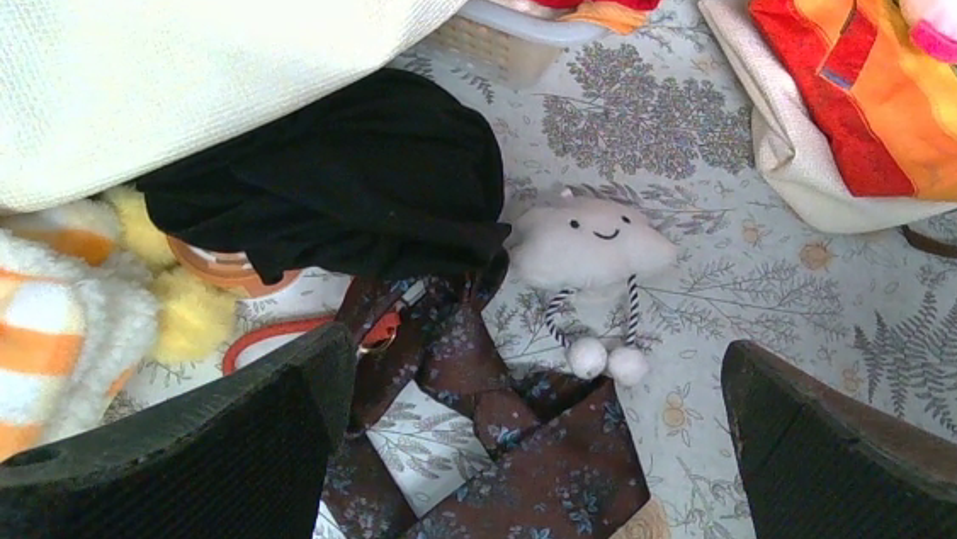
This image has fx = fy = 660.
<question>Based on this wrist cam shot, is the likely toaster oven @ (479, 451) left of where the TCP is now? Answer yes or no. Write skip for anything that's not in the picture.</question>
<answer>skip</answer>
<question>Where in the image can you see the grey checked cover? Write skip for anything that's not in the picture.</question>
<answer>skip</answer>
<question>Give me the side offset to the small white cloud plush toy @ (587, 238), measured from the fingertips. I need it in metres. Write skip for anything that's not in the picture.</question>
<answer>0.022 to the right</answer>
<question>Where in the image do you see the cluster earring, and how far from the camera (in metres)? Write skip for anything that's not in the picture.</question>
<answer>skip</answer>
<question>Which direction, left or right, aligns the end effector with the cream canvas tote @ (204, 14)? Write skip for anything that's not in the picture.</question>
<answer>left</answer>
